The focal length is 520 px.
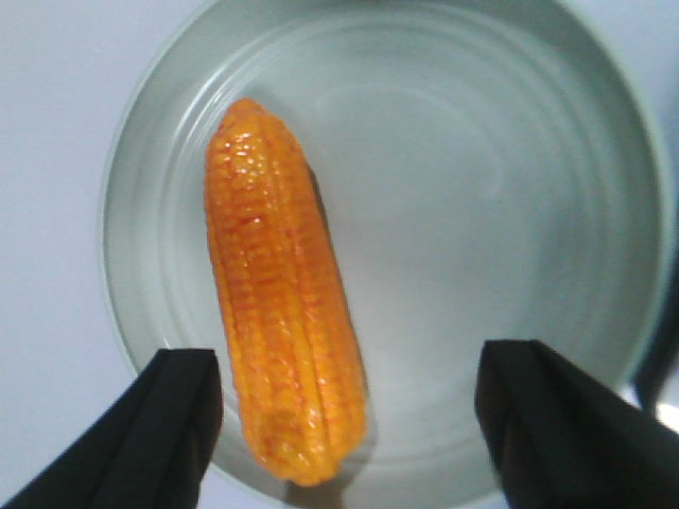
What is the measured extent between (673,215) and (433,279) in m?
0.076

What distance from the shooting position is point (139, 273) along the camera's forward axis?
0.703 ft

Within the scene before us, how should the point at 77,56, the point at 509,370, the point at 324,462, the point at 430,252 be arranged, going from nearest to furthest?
the point at 509,370 → the point at 324,462 → the point at 430,252 → the point at 77,56

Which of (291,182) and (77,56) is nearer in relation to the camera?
(291,182)

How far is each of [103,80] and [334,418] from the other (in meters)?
0.182

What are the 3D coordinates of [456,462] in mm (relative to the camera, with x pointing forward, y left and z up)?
(181, -41, -76)

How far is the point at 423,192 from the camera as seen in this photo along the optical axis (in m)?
0.192

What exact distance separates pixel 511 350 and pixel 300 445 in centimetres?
8.6

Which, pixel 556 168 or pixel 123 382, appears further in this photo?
pixel 123 382

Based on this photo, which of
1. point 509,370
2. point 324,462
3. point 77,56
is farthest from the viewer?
point 77,56

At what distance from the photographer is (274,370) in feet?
0.553

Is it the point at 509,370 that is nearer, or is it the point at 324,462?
the point at 509,370

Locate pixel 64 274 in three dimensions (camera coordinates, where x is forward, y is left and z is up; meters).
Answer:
(0.250, 0.129, -0.015)

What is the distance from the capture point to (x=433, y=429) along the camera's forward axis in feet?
0.628

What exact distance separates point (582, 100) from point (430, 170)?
0.175 ft

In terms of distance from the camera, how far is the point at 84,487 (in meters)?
0.072

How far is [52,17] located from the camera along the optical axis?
245 mm

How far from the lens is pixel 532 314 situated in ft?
0.595

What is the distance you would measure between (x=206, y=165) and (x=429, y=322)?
98 mm

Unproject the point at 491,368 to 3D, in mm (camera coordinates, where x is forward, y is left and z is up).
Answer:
(108, -32, -26)

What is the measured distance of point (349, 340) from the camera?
0.178 meters

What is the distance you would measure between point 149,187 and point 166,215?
0.044 feet

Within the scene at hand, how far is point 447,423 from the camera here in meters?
0.190
